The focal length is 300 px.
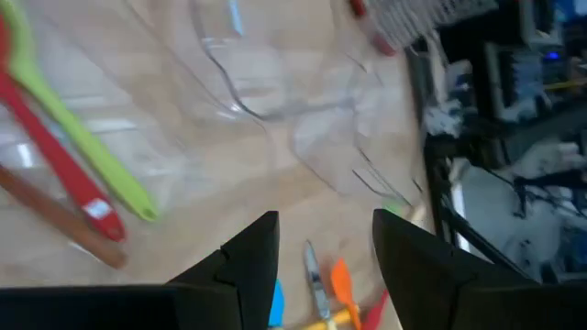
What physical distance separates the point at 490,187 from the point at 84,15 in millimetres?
3913

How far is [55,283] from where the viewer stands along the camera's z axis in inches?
8.25

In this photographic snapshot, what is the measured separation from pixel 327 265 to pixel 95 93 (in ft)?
1.072

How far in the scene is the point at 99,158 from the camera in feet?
0.731

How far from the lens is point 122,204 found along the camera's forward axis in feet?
0.782

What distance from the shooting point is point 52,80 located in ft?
0.705

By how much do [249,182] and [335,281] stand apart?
0.578ft

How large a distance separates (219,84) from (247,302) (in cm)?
27.6

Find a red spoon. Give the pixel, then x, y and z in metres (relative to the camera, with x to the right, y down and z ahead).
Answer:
(55, 157), at (-0.166, -0.007, 0.203)

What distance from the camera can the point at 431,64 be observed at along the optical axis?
0.626 meters

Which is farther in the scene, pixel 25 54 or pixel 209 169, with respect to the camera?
pixel 209 169

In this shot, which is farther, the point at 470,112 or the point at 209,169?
the point at 470,112

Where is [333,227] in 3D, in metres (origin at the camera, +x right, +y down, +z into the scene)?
(0.053, 0.084, 0.415)

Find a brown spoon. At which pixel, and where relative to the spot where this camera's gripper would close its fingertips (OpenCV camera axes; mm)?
(55, 225), offset (-182, 22, 101)

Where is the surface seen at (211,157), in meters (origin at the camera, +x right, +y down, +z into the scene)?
(-0.084, -0.011, 0.297)

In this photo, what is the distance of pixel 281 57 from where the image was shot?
366 mm

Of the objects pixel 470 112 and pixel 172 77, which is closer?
pixel 172 77

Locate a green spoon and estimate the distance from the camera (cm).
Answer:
[87,150], 21.9 cm

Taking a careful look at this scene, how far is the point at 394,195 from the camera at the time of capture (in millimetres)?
531

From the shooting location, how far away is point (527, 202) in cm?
415.3
